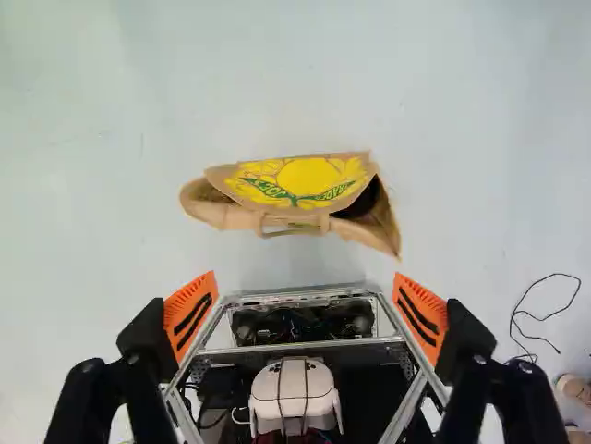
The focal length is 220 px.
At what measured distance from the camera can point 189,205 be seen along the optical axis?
1.517ft

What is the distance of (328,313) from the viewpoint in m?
0.73

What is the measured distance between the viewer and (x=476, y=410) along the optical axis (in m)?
0.08

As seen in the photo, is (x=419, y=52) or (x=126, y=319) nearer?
(x=419, y=52)

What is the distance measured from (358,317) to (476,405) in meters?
0.66

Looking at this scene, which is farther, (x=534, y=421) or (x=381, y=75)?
(x=381, y=75)

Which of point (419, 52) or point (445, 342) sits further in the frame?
point (419, 52)

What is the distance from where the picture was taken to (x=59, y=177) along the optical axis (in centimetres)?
72.7

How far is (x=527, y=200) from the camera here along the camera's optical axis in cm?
74.3

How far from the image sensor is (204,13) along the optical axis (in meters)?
0.61

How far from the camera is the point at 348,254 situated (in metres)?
0.80

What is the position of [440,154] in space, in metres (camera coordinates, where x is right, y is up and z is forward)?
(0.439, 0.246, 0.706)

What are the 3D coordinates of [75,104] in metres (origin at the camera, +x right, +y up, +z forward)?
(-0.720, 0.397, 0.668)

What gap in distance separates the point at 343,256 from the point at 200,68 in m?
0.74

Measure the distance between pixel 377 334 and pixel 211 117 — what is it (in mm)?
907

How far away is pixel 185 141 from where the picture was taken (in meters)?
0.70

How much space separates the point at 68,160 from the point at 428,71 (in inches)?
46.40
